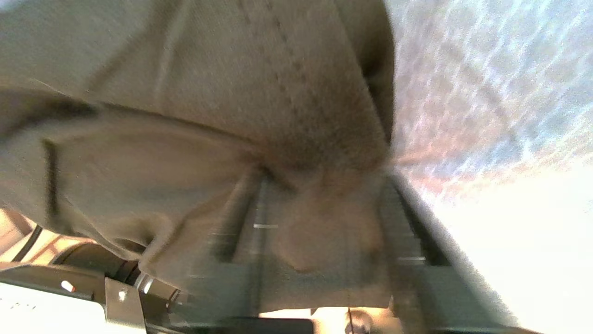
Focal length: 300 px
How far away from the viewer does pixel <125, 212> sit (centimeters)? About 14.4cm from the camera.
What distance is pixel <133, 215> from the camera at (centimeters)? Its depth is about 14.4cm.
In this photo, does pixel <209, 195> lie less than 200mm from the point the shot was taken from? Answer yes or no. yes
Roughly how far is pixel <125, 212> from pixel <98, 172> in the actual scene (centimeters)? About 2.2cm, straight-line.
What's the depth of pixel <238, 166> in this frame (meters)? Maybe 0.122m.
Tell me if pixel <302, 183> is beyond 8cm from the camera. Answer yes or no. yes
